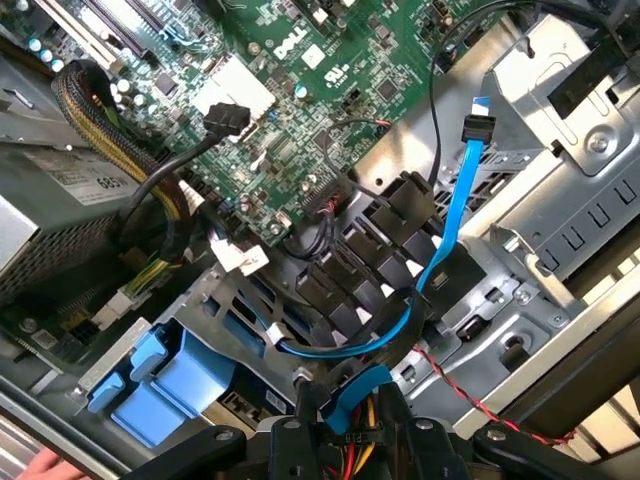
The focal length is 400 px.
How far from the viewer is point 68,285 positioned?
0.717 feet

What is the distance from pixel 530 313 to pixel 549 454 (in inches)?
5.06

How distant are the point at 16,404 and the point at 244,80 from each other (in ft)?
0.72

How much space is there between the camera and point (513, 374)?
16.8cm

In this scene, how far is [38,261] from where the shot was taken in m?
0.17

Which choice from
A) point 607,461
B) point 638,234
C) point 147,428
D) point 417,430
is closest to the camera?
point 417,430

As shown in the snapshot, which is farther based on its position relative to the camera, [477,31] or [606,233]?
[477,31]

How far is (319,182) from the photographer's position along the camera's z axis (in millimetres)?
295

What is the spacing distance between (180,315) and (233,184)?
0.463 ft

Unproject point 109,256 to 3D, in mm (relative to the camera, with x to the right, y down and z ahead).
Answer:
(-146, 8, 273)

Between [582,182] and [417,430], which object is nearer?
[417,430]

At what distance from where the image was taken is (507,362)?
173 millimetres

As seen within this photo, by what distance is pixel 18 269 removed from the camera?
16.3cm

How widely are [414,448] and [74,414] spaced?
0.530ft

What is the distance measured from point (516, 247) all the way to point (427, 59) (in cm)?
17.5

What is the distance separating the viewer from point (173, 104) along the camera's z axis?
0.914 feet

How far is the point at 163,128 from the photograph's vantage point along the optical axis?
28.2 centimetres

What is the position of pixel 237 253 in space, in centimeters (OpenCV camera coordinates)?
(-5.1, 0.5, 24.5)

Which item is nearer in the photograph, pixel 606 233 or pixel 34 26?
pixel 606 233

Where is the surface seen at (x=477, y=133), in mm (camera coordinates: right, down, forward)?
(76, -53, 188)

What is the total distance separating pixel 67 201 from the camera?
0.18 meters

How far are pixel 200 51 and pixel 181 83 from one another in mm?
26

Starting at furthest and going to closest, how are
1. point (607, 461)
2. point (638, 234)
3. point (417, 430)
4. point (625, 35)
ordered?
point (607, 461)
point (638, 234)
point (625, 35)
point (417, 430)
